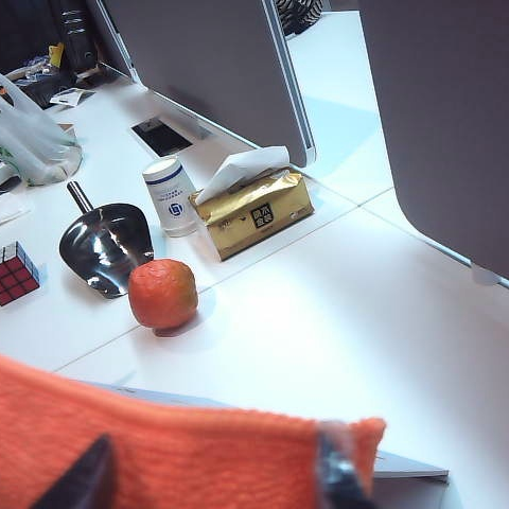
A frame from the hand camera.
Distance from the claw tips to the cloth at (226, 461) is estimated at 0.5 centimetres.
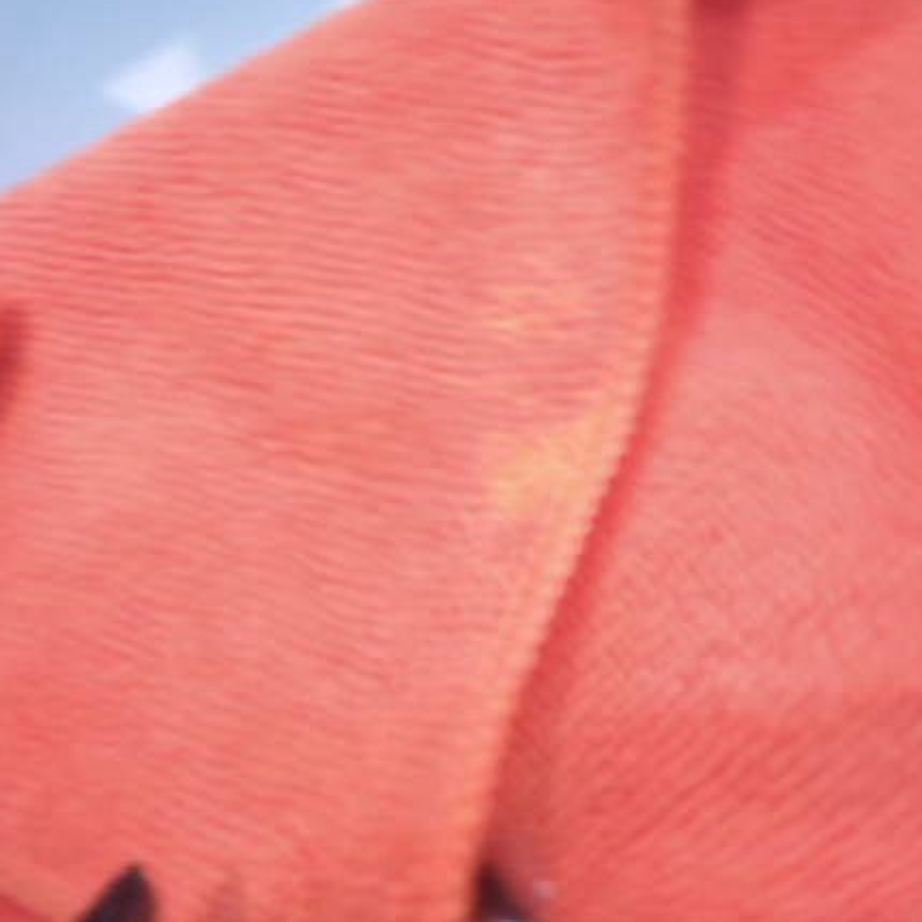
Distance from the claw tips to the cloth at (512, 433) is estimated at 5.4 centimetres.
